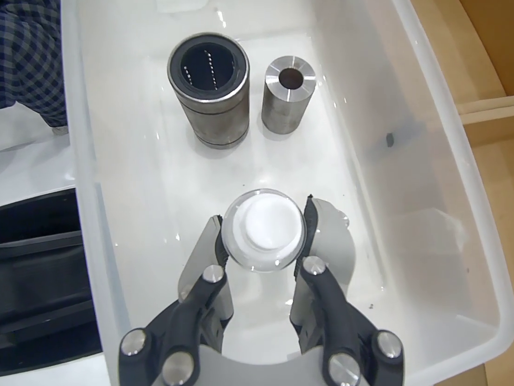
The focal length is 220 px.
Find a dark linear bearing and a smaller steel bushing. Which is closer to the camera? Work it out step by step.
Dark linear bearing: at (210, 92), depth ≈ 13.7 cm
Smaller steel bushing: at (289, 94), depth ≈ 16.0 cm
Depths: 13.7 < 16.0
Answer: dark linear bearing
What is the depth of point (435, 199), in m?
0.13
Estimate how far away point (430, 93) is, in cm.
11.8
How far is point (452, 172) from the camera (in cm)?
11.8
